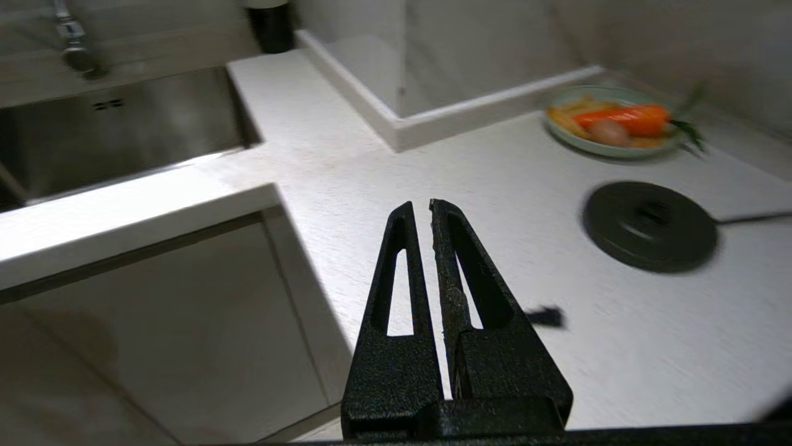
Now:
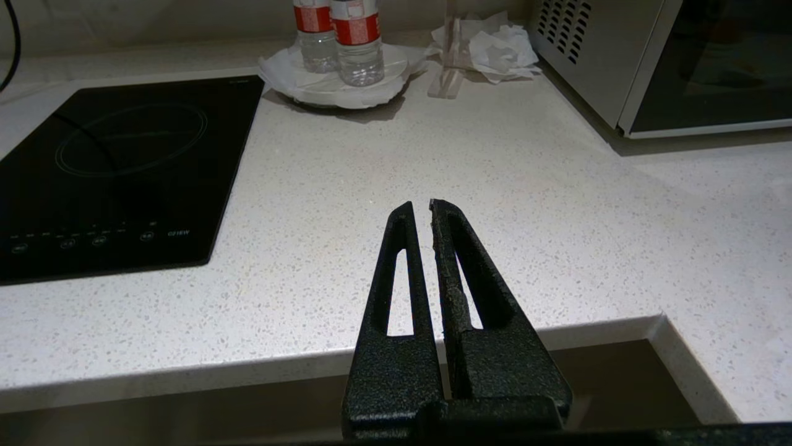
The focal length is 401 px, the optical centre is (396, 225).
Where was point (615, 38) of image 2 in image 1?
out of view
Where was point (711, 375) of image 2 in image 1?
out of view
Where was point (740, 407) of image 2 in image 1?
out of view
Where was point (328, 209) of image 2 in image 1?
[608, 293]
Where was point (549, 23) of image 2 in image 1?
out of view
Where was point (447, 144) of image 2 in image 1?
[743, 237]
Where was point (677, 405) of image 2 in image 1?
out of view
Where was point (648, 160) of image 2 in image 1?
out of view
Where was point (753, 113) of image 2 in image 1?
out of view
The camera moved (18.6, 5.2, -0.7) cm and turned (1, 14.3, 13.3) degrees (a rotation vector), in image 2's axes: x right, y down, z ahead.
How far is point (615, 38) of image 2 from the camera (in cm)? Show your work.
Same point in image 1: out of view, so can't triangulate
Estimated depth: about 46.0 cm
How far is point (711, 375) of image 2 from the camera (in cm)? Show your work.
Same point in image 1: out of view, so can't triangulate
Estimated depth: about 28.5 cm
